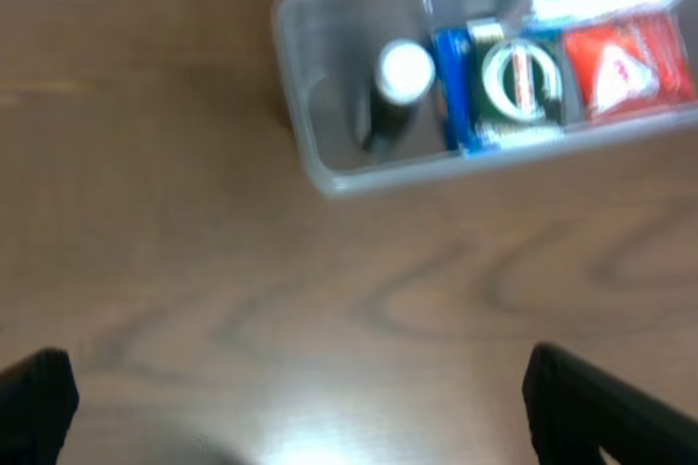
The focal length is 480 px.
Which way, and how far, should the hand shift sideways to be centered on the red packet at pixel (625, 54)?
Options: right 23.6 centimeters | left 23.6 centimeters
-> right 23.6 centimeters
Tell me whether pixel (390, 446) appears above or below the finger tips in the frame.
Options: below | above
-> below
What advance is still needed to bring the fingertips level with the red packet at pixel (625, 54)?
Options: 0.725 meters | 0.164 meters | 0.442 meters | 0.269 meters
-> 0.269 meters
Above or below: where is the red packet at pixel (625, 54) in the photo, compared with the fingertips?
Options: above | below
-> above
